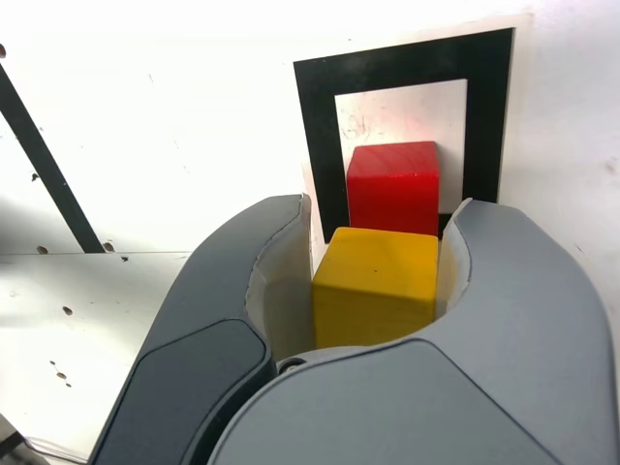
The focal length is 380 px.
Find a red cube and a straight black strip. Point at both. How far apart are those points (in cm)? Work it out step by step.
Red cube: pixel (392, 187), depth ≈ 16.7 cm
Straight black strip: pixel (44, 165), depth ≈ 24.9 cm
Difference in the image plane ≈ 21.4 cm
Depth difference = 24.9 - 16.7 = 8.2 cm
Straight-line distance = sqrt(difference in the image plane^2 + depth difference^2) = sqrt(21.4^2 + 8.2^2) = 22.9 cm
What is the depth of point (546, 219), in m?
0.199
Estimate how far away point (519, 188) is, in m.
0.193
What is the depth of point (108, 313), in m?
0.323
